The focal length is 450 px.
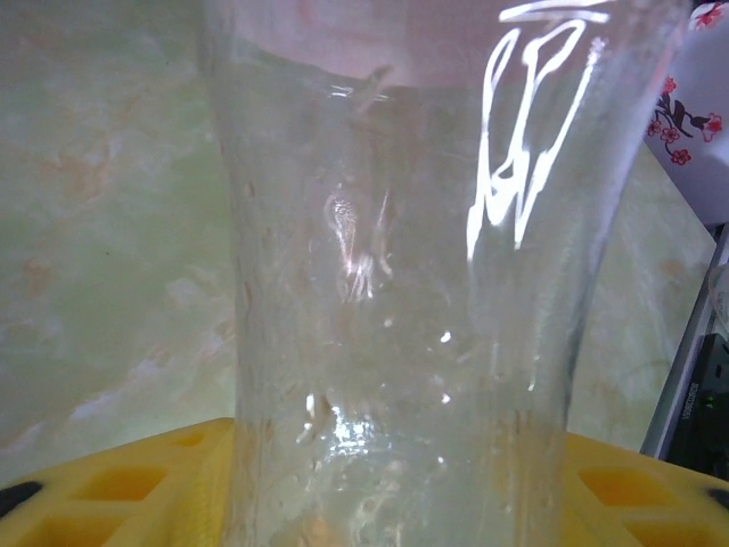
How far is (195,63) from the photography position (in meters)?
0.25

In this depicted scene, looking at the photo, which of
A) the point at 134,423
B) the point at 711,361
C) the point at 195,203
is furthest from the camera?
the point at 711,361

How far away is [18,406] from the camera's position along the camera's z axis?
0.16 metres

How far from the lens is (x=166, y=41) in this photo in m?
0.24

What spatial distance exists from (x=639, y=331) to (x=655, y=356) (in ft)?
0.08

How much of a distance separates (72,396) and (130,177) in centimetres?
10.1

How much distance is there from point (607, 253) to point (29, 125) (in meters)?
0.42

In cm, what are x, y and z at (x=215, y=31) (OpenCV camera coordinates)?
(-8.9, -14.4, 26.5)

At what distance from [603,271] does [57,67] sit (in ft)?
1.31

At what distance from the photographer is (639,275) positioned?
408 millimetres

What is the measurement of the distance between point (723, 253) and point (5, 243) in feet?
2.14

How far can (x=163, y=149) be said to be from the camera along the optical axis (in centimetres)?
22.3

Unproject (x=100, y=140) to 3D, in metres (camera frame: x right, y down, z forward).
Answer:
(-0.124, -0.062, 0.209)

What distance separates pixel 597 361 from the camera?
13.27 inches

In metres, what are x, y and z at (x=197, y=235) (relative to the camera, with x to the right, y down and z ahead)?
(-0.081, -0.018, 0.217)

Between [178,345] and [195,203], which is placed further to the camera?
[195,203]

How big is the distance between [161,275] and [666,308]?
0.43 m

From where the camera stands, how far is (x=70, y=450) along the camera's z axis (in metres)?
0.17

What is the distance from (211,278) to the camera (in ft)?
0.70

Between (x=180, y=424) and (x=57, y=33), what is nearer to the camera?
(x=180, y=424)

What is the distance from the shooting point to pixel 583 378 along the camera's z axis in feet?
1.06

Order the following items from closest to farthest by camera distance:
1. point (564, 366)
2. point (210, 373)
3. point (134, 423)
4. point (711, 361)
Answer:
point (134, 423)
point (210, 373)
point (564, 366)
point (711, 361)

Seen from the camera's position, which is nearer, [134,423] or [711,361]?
[134,423]
